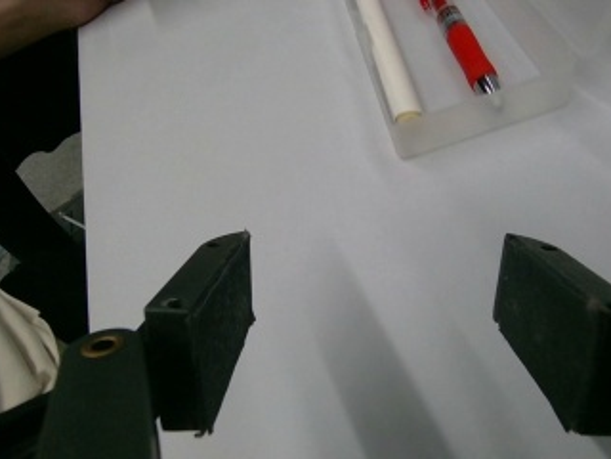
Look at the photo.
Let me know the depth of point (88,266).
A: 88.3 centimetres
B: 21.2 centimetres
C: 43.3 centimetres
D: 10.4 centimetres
B: 21.2 centimetres
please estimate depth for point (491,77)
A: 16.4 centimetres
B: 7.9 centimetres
A: 16.4 centimetres
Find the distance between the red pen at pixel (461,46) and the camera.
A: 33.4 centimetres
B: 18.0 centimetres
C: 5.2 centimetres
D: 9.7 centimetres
B: 18.0 centimetres
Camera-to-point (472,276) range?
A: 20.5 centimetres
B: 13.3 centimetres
B: 13.3 centimetres
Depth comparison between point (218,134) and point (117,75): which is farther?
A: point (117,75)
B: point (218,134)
A: point (117,75)
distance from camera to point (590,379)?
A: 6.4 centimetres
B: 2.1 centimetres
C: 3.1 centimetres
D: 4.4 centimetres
A: 6.4 centimetres
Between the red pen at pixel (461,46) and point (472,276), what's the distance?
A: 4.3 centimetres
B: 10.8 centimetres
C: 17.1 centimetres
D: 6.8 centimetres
B: 10.8 centimetres
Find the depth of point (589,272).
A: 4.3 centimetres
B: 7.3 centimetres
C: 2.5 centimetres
B: 7.3 centimetres
